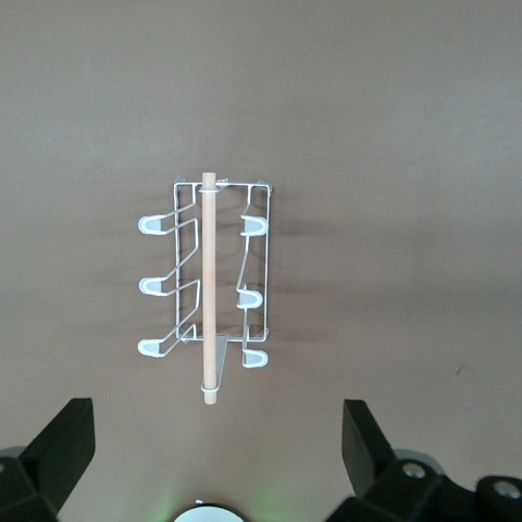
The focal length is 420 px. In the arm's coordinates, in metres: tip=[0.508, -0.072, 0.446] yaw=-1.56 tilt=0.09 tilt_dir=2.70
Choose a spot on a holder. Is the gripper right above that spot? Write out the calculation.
Holder: at (251, 298)
Where the gripper would land: (249, 257)
Error right in the picture ≈ 0.006 m
Error up in the picture ≈ -0.021 m
Picture right, in the arm's axes = (cos(yaw), sin(yaw)) = (cos(-1.56), sin(-1.56)) = (0.011, -1.000)
Picture up, in the arm's axes = (-sin(yaw), cos(yaw)) = (1.000, 0.011)
Move = error right · picture right + error up · picture up = 0.006 · (0.011, -1.000) + (-0.021) · (1.000, 0.011) = (-0.021, -0.006) m
New position = tip + move = (0.508, -0.072) + (-0.021, -0.006) = (0.487, -0.078) m
Distance to move = √((-0.021)² + (-0.006)²) = 0.022 m
Lined up (within 0.02 m)? 0.022 ≥ 0.02, so no
